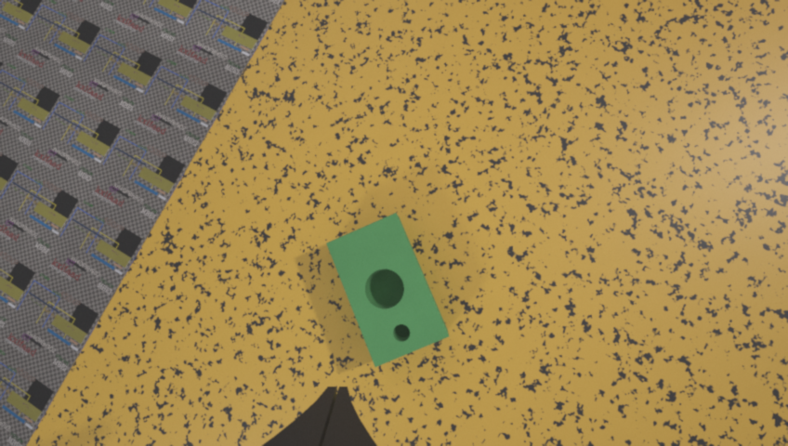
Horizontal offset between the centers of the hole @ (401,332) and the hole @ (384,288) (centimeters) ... 3
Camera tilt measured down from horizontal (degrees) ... 81
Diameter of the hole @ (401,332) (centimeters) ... 1
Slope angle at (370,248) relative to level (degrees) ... 0
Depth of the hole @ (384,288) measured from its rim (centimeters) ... 2
